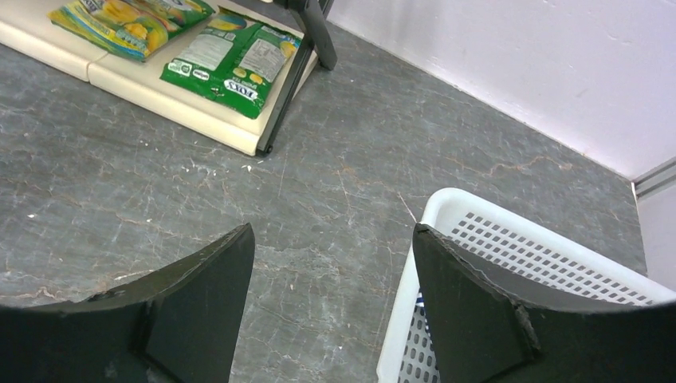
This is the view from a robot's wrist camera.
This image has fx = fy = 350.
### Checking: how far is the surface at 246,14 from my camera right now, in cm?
51.6 cm

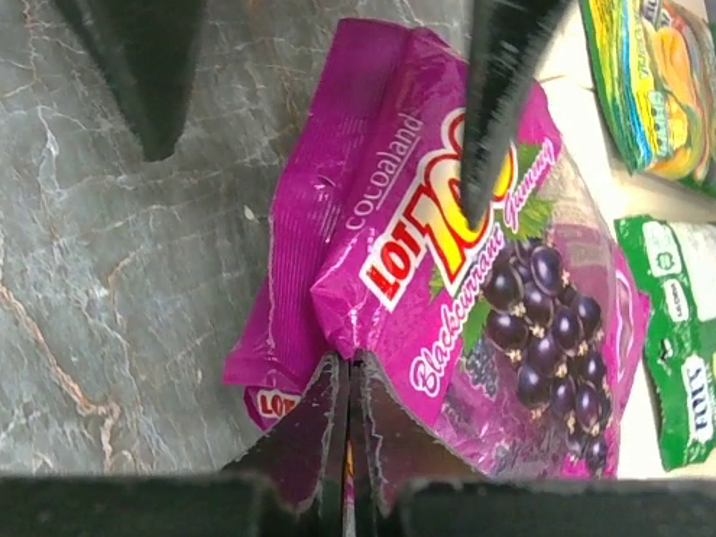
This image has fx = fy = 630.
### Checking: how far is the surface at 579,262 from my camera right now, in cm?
20.4 cm

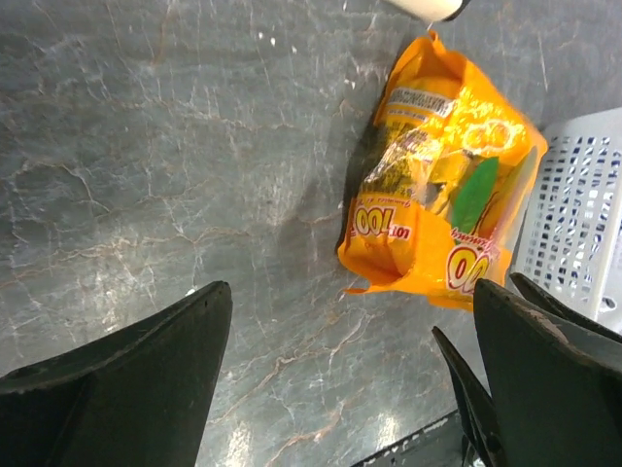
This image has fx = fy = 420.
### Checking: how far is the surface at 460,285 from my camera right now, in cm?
25.2 cm

